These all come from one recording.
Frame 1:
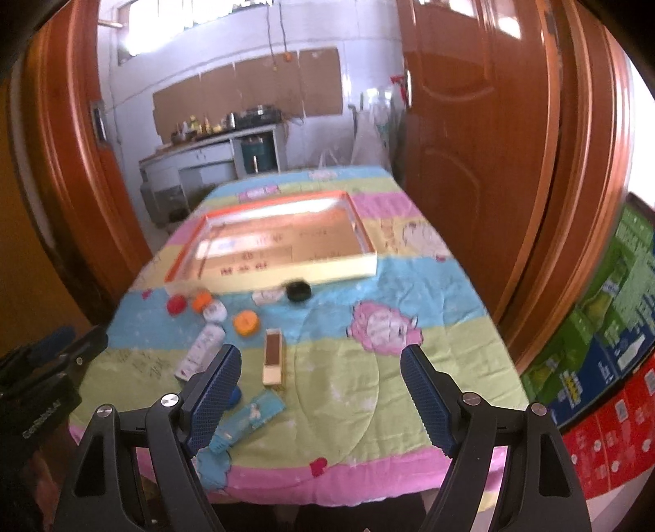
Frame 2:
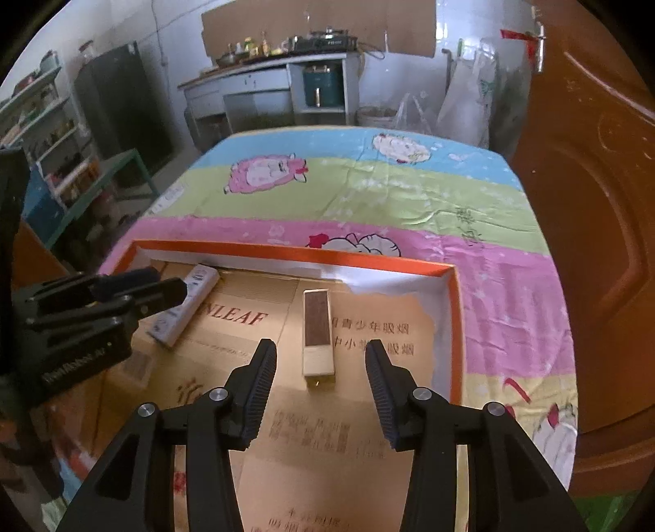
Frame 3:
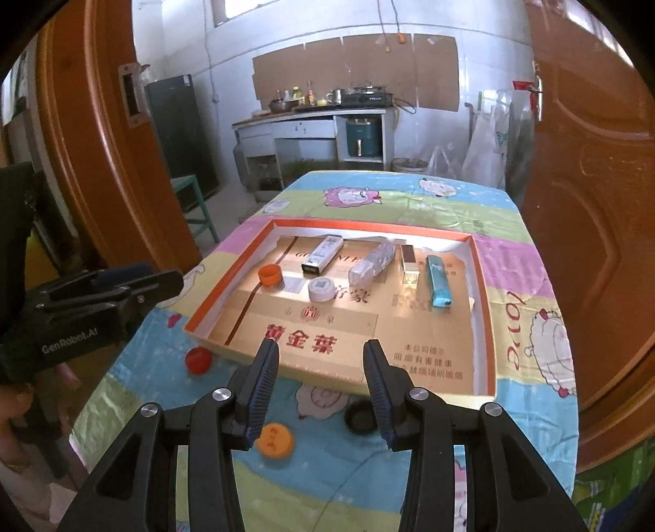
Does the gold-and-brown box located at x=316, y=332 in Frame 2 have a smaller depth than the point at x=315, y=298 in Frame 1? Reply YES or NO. YES
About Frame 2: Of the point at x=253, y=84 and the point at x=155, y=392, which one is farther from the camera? the point at x=253, y=84
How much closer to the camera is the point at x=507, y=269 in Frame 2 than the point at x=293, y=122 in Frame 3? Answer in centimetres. 132.0cm
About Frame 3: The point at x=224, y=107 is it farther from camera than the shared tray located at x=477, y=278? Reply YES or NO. YES
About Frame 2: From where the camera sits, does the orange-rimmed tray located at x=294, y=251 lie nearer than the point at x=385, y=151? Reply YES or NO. YES
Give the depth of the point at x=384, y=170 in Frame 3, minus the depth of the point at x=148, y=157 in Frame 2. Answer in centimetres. -28.6cm
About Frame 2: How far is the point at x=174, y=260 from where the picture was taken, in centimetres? ~22.0cm
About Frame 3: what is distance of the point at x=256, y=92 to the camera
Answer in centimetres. ~186.5cm
